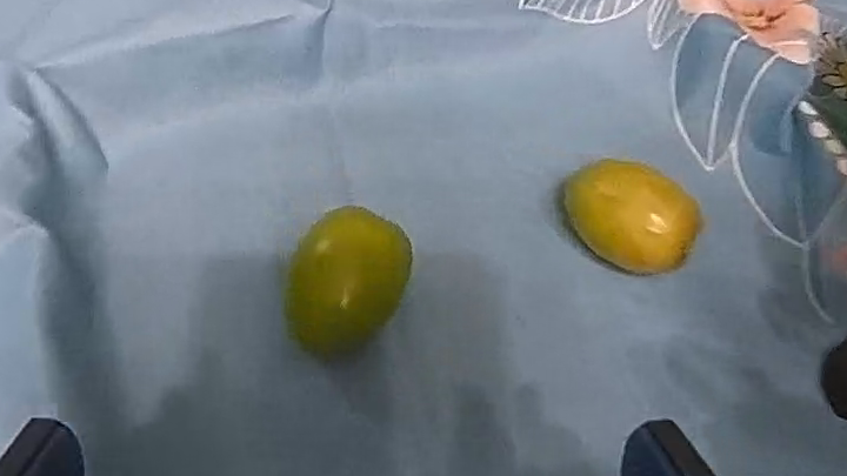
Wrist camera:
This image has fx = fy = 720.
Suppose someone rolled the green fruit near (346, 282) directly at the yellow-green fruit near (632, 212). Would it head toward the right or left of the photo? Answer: right
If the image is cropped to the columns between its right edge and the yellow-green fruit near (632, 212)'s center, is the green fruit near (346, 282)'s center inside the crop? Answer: no
